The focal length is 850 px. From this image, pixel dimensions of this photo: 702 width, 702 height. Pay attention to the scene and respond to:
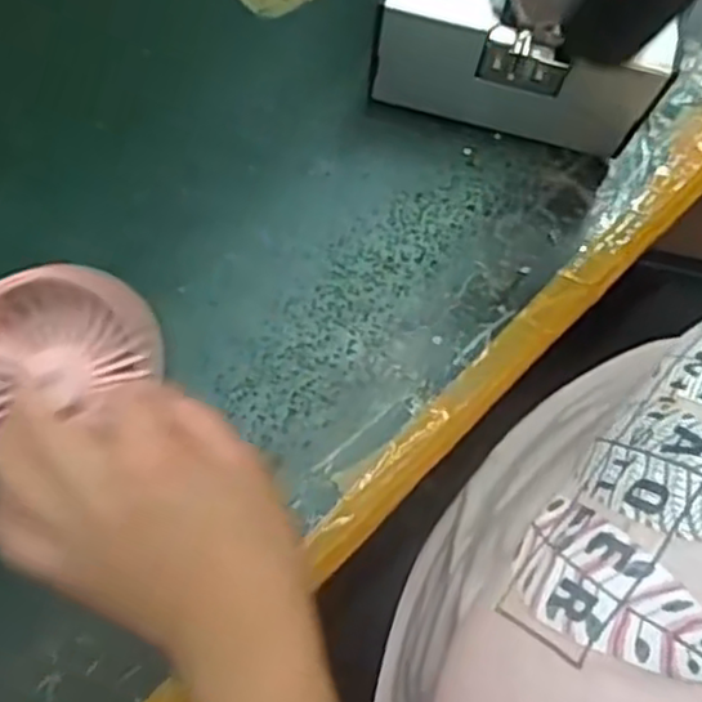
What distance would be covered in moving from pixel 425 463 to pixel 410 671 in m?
0.112

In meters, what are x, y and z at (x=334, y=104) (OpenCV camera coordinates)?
(-0.009, -0.125, 0.421)

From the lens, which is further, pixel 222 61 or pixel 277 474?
pixel 222 61

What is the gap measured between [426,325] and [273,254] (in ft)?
0.261

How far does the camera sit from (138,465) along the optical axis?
31.2cm

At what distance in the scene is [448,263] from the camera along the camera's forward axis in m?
0.406

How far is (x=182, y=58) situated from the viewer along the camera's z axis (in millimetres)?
421

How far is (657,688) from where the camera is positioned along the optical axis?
0.246 metres

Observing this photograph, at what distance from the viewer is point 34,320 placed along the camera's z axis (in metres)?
0.378

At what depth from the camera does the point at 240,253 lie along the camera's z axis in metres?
0.400

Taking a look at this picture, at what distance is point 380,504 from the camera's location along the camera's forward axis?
376 millimetres

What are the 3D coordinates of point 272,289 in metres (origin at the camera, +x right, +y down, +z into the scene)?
(-0.038, -0.030, 0.399)

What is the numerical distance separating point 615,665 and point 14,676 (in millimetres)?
237

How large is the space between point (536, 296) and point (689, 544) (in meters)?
0.163

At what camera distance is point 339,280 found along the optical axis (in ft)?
1.319

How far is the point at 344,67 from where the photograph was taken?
42.7cm

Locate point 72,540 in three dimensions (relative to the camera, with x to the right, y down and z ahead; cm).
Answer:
(-10.4, 6.9, 31.9)

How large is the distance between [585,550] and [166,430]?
15.6 cm

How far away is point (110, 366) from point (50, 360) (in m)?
0.026
